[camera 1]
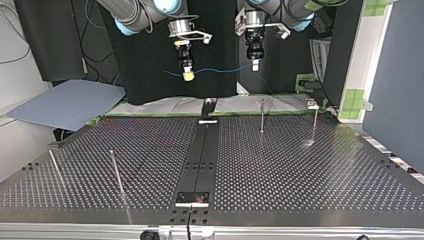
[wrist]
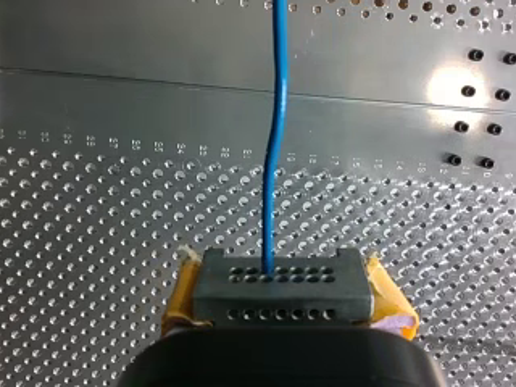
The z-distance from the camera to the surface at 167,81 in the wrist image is 42.5 centimeters.
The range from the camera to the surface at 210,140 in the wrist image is 43.8 centimeters.
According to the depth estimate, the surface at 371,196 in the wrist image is 44.8 centimeters from the camera.
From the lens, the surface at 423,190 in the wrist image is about 44.5 centimeters away.
